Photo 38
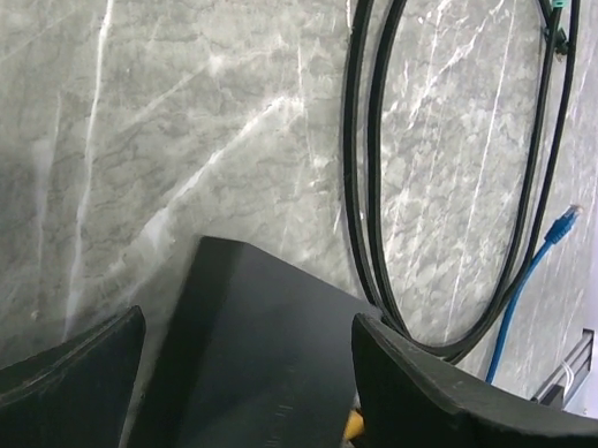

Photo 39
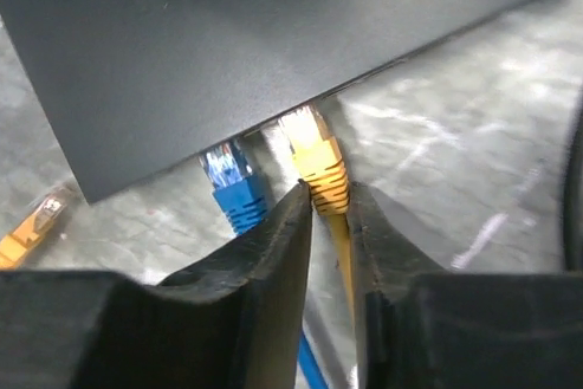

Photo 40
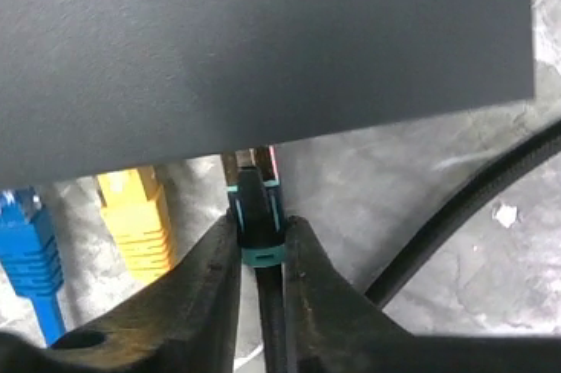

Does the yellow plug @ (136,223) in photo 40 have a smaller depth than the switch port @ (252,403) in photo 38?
yep
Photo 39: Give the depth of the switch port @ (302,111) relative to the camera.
around 14 cm
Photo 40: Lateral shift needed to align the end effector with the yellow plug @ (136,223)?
left: 3 cm
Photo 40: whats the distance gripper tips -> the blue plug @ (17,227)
around 6 cm
